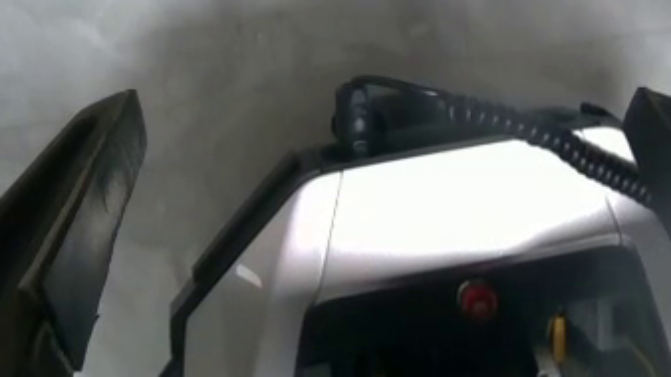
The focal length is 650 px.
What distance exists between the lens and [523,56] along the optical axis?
0.662 m

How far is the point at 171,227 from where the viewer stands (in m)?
0.702

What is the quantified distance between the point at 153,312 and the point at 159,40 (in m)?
0.318

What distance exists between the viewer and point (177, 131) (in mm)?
652

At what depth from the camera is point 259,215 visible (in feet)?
1.485

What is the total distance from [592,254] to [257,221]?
0.254 m

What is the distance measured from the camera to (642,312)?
0.510 m

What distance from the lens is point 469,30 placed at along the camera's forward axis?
0.642m

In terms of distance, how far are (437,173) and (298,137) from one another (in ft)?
0.830

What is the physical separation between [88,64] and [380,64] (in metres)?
0.283

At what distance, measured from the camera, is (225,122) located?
654mm

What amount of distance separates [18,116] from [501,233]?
0.465 metres

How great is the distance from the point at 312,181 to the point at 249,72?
0.786 feet

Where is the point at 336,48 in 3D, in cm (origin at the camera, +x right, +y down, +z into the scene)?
(0.1, -13.9, 63.4)

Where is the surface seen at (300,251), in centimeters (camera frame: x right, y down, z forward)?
(-2.4, 4.3, 45.1)

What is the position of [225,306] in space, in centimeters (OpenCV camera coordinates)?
(-7.9, 8.4, 47.2)

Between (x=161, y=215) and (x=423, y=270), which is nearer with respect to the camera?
(x=423, y=270)

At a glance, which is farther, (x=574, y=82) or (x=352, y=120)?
(x=574, y=82)

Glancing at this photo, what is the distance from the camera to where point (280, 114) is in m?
0.657

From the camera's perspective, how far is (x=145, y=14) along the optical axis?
596 mm

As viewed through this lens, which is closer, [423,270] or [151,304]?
[423,270]
